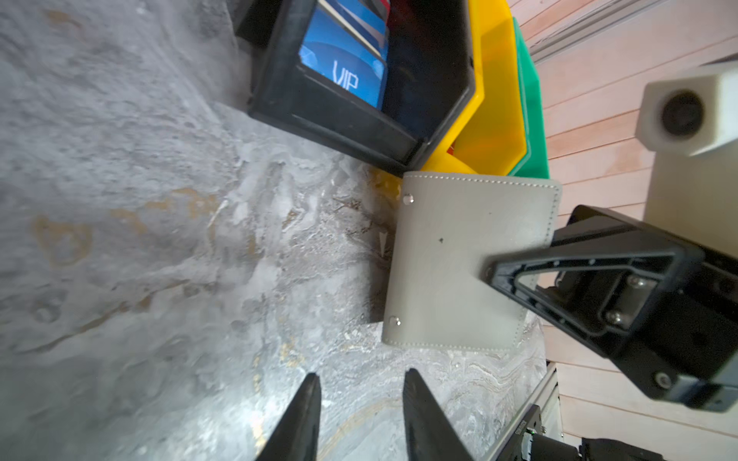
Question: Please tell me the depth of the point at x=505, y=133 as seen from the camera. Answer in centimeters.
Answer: 25.5 cm

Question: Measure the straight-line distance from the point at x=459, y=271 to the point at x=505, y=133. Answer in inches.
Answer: 6.8 in

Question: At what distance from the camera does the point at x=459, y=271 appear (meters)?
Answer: 0.155 m

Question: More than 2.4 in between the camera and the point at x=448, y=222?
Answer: yep

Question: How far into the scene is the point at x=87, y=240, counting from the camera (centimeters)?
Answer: 9.3 cm

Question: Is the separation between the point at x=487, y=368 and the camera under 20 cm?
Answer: nope

